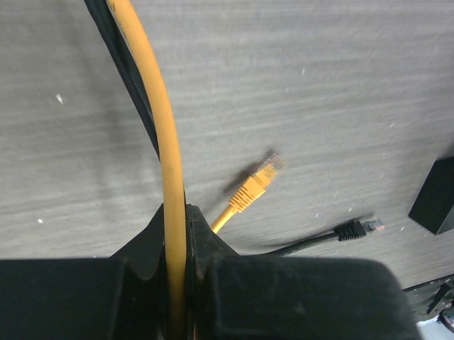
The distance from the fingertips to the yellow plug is 6.9 cm.
